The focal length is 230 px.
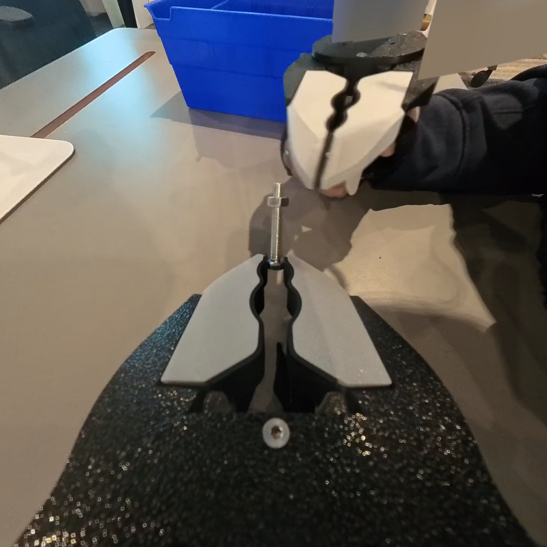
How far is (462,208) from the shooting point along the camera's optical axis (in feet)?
0.758

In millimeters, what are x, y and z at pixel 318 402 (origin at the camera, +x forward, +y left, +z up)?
(72, -14, -41)

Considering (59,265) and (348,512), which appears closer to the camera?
(348,512)

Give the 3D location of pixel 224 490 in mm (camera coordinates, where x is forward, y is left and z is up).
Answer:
(42, 9, -40)

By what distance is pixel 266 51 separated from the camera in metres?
0.254

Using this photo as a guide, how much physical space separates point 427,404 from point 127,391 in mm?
78

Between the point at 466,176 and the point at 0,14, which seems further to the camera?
the point at 0,14

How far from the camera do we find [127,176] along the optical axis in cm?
26.1

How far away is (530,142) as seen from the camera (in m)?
0.198

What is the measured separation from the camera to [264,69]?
271 millimetres

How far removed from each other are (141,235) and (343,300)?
0.199 metres

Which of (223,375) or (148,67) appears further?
(148,67)

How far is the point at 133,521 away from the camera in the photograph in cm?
3.9

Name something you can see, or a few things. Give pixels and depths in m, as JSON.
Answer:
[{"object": "grey table", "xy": [118, 236], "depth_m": 0.213}, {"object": "silver bolt", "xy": [275, 230], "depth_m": 0.117}, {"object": "dark sleeve", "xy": [458, 142], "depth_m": 0.207}, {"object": "nut", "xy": [276, 202], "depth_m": 0.113}, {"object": "blue bin", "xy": [236, 59], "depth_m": 0.269}, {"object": "white board", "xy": [26, 165], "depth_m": 0.265}]

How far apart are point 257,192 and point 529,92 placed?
0.248 m

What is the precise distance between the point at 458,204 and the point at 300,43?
23.3cm

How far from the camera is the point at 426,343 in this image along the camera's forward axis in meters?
0.160

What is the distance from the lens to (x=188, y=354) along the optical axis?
0.233 ft
